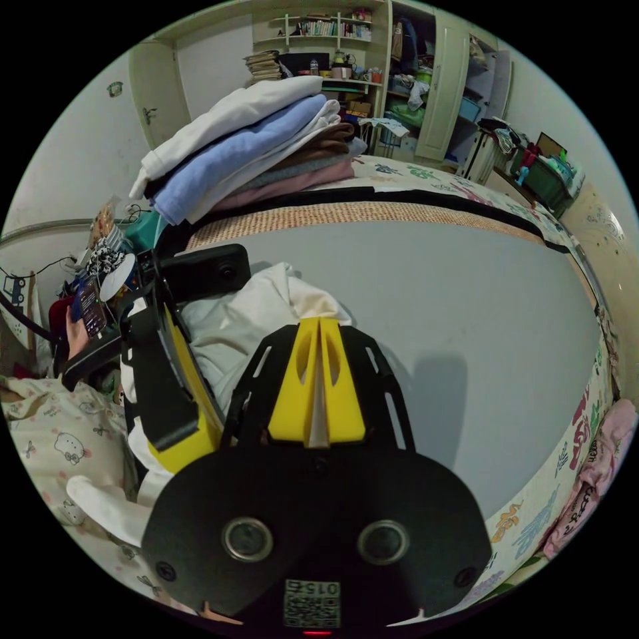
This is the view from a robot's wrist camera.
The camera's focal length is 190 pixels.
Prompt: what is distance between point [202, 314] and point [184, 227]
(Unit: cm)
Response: 38.1 cm.

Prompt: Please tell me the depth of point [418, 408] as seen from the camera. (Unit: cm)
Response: 24.6 cm.

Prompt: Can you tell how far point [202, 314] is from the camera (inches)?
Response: 12.2 in.

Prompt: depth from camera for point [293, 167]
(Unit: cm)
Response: 48.0 cm.

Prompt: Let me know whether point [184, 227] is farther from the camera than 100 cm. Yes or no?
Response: No.

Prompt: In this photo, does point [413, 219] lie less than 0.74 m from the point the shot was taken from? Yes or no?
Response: Yes.

